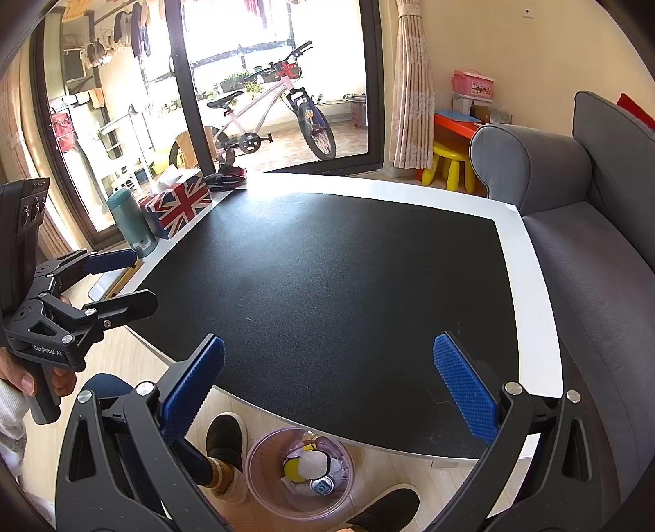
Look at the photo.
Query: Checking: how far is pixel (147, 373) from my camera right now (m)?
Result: 0.705
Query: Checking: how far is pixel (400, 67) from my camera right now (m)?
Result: 0.985
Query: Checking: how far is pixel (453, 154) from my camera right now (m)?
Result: 1.162
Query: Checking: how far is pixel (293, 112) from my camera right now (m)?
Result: 1.529
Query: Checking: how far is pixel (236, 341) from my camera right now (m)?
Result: 0.304
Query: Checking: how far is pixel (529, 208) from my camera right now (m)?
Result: 0.478
